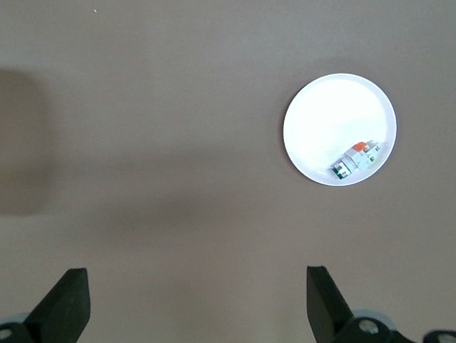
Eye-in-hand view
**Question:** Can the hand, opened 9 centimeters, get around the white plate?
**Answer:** no

